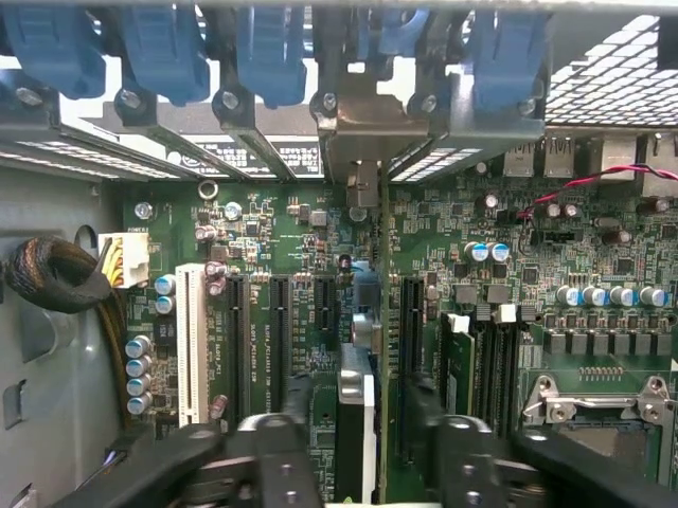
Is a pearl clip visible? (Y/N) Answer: N.
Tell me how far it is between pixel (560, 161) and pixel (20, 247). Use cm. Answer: Around 21.1 cm.
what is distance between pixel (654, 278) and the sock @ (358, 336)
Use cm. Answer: No sock in view, so I can't say.
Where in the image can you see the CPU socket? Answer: (603, 409)
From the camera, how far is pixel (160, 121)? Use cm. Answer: The camera is 8.8 cm from pixel (160, 121).
